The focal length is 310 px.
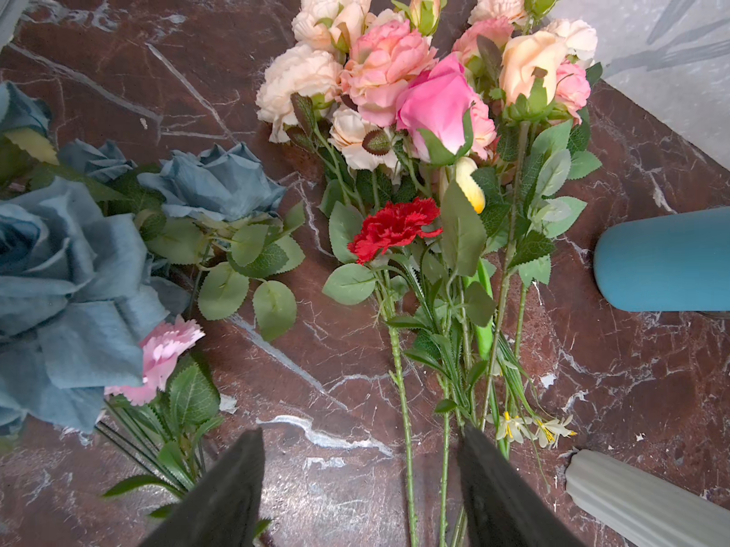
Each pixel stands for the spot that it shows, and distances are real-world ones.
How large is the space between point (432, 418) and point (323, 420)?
0.11 m

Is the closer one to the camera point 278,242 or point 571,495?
point 278,242

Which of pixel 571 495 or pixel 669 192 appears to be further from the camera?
pixel 669 192

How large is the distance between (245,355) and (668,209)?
0.56 m

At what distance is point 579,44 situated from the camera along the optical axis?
0.31 meters

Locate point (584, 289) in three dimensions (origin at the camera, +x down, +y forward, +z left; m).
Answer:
(0.018, 0.369, -0.262)

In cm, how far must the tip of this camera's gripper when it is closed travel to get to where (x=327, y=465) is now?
20.4

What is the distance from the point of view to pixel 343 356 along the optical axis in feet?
0.91

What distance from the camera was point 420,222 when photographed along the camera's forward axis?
21.0 centimetres

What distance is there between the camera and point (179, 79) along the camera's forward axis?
0.830ft

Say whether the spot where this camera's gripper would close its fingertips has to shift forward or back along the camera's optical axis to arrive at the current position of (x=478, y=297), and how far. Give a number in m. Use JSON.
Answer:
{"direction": "forward", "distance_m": 0.119}

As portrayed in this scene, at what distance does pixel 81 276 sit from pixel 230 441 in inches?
7.04

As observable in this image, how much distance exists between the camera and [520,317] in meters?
0.32

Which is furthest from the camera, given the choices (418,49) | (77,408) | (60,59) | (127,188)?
(60,59)

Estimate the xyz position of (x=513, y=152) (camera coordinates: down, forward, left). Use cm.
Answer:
(-9.8, 26.5, -12.8)

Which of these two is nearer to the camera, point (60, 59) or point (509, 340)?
point (60, 59)

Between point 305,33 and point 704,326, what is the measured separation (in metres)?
0.61

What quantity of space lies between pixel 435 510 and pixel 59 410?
0.996 ft

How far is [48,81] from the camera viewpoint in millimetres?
226

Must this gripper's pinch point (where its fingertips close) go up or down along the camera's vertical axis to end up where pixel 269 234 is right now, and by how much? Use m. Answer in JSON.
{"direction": "up", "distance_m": 0.075}

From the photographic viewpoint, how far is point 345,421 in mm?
274

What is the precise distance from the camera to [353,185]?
0.27 m

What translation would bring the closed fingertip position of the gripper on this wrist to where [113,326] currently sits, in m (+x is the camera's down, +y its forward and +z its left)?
(-0.028, 0.039, 0.111)

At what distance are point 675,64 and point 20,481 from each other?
2.461 feet

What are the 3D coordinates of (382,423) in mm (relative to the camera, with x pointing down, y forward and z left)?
(130, 284, -16)

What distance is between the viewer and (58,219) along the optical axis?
121 mm

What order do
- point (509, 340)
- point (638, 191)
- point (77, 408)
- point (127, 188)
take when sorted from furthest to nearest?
point (638, 191)
point (509, 340)
point (127, 188)
point (77, 408)
